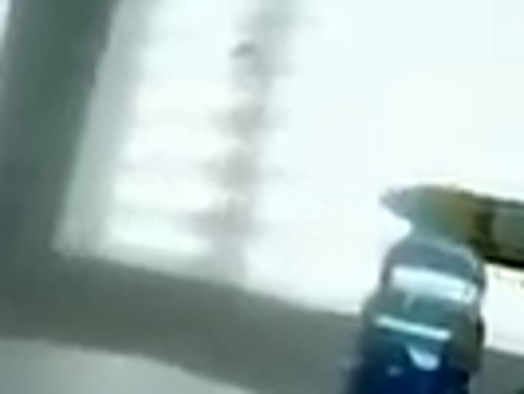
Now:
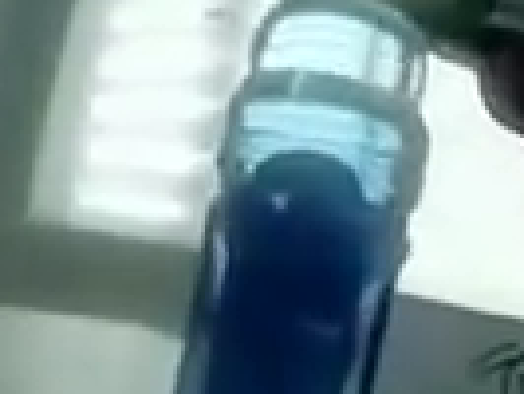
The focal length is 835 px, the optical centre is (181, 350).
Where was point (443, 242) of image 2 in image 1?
hidden
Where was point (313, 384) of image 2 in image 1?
moved
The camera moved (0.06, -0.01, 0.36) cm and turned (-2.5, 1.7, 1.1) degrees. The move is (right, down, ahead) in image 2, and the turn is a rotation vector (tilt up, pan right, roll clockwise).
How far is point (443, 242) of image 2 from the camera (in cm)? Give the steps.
Match in image 1: hidden, so can't triangulate
Estimated depth ≈ 153.2 cm
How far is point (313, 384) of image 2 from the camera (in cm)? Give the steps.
Match in image 1: it moved, so can't triangulate
Estimated depth ≈ 24.9 cm
